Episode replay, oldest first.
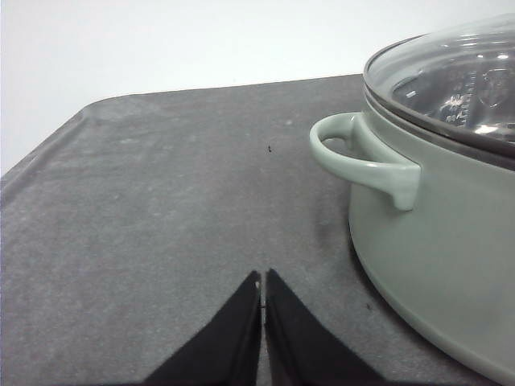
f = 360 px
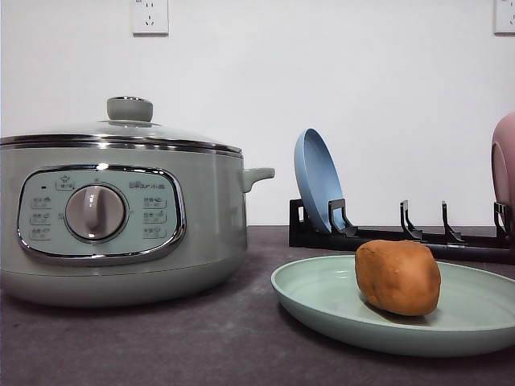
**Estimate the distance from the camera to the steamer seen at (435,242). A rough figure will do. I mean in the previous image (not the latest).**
Close to 172 mm.

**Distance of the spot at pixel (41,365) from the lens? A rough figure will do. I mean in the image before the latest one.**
It's about 242 mm away.

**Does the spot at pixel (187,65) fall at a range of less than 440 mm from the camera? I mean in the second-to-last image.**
No

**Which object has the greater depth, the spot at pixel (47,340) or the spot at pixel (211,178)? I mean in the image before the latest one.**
The spot at pixel (211,178) lies farther out.

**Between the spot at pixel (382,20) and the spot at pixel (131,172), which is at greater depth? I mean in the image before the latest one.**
It would be the spot at pixel (382,20).

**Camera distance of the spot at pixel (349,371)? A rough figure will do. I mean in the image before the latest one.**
The camera is 72 mm from the spot at pixel (349,371).

